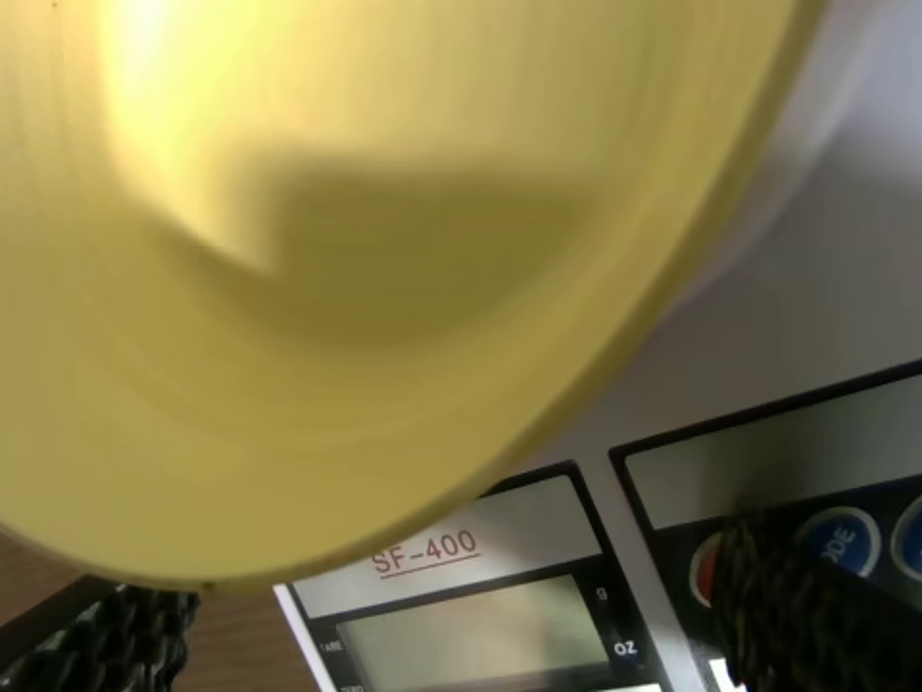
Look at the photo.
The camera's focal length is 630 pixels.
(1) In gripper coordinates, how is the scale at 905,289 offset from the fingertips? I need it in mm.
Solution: 62 to the right / 43 up / 8 forward
